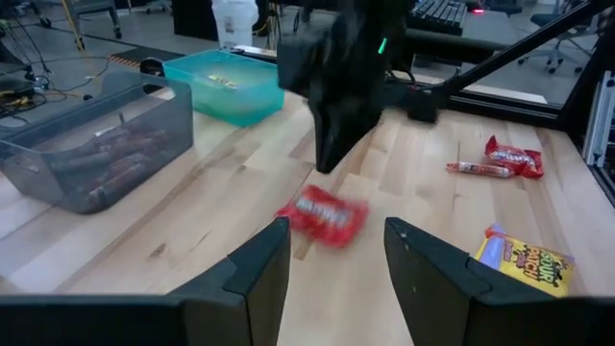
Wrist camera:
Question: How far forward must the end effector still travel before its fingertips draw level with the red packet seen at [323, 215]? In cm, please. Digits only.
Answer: 18.1

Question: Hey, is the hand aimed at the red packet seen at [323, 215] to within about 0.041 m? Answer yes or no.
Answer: no

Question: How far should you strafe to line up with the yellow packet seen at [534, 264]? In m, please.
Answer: 0.188 to the right

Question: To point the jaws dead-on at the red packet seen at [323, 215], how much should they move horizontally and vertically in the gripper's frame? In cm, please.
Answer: 0.2 to the right, 8.7 down

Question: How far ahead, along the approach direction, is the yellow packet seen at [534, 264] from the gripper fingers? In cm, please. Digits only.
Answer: 13.3

